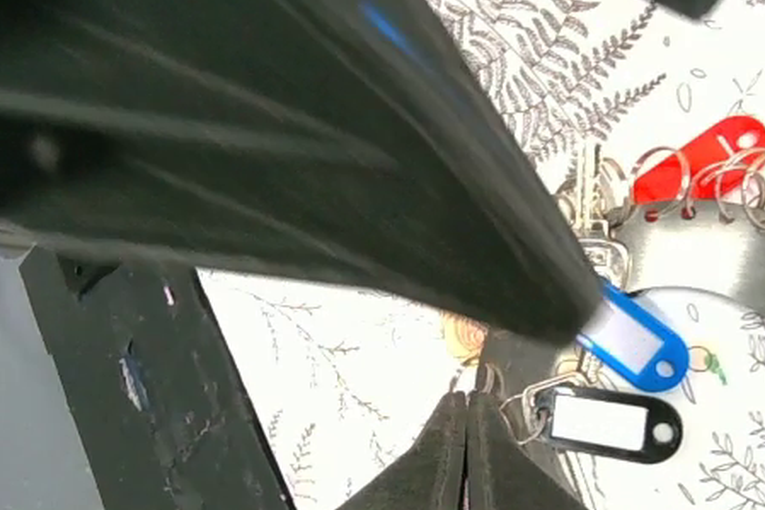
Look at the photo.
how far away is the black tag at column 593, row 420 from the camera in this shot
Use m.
0.219
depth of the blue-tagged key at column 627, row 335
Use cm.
21.4
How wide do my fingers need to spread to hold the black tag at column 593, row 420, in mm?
21
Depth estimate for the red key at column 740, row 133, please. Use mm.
206
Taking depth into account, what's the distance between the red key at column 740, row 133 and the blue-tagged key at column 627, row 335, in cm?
7.1
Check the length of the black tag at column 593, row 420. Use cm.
4.8
